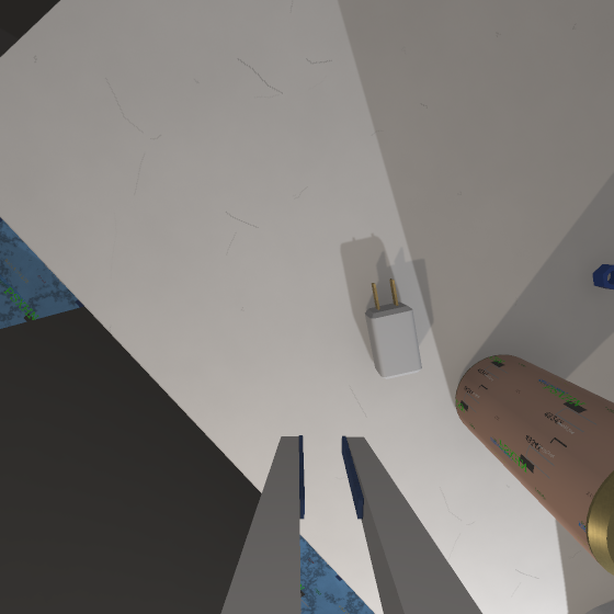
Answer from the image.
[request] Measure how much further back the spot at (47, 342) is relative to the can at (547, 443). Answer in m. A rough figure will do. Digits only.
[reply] 0.48
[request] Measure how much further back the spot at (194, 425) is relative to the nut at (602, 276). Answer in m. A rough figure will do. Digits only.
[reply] 0.63
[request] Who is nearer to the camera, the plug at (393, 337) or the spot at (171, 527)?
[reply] plug at (393, 337)
